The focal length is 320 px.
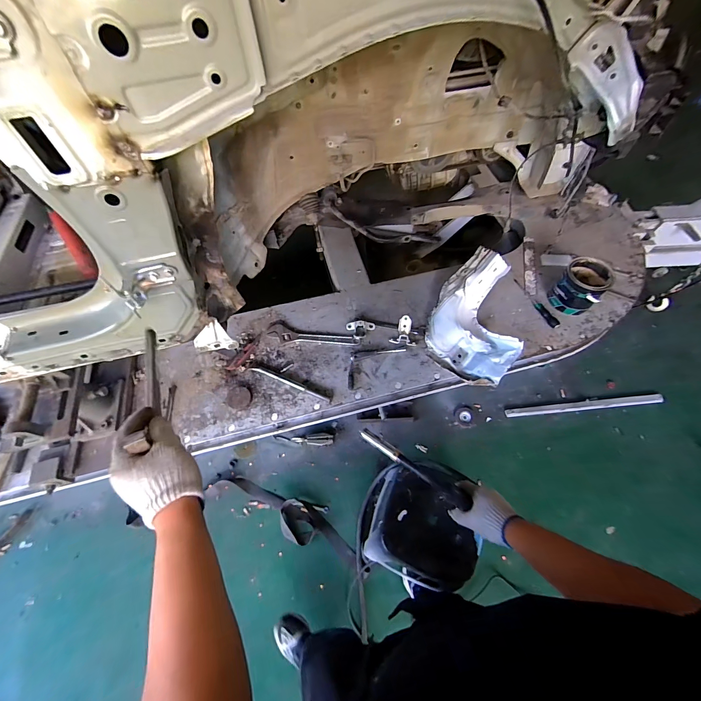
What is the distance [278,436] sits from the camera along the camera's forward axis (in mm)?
1570

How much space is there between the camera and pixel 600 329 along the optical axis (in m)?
1.232

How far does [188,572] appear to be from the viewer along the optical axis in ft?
1.132

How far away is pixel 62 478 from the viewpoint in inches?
40.07

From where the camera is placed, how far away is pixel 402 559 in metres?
0.947

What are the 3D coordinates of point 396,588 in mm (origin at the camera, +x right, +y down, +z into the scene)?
(177, 917, 1247)

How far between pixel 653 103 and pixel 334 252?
1.049 metres

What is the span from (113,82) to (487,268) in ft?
3.838

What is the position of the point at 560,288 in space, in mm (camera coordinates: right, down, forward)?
(800, -236, 1232)

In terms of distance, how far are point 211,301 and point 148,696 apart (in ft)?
2.302

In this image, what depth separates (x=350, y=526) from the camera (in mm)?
1369

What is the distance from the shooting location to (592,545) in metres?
1.329

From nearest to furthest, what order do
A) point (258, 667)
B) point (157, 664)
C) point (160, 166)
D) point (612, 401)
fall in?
point (157, 664), point (160, 166), point (258, 667), point (612, 401)

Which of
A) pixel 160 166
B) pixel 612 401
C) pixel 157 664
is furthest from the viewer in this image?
pixel 612 401

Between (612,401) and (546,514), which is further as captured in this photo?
(612,401)

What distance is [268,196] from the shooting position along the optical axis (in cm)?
88.3

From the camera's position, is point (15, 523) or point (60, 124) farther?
point (15, 523)

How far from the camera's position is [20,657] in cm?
122.6

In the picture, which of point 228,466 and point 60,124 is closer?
point 60,124

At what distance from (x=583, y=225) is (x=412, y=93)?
1.220 m

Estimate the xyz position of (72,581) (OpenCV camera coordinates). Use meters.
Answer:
(-1.150, 0.956, 1.337)

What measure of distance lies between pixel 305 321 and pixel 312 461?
673 mm

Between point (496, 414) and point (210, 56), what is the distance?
163.3cm
